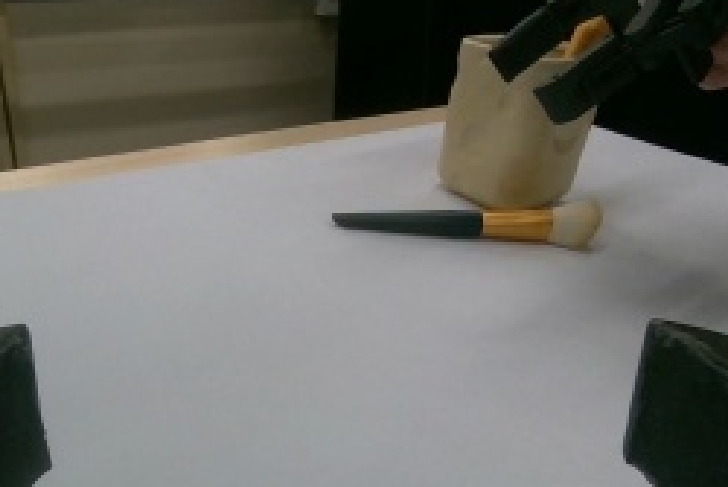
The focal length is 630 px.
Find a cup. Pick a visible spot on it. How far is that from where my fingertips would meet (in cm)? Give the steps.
Where the fingertips would meet: at (325, 349), depth ~ 11.4 cm
Cup: at (508, 161), depth ~ 43.5 cm
Forward = object depth - fingertip depth = 43.5 - 11.4 = 32.1 cm
Right of the fingertips ~ 15.3 cm
Down from the fingertips ~ -10.8 cm
Distance = sqrt(forward**2 + right**2 + down**2) = sqrt(32.1**2 + 15.3**2 + (-10.8)**2) = 37.2 cm
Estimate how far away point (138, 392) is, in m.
0.271
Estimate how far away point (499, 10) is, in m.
1.266
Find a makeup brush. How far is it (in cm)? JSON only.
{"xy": [563, 226], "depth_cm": 40.8}
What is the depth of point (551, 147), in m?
0.429
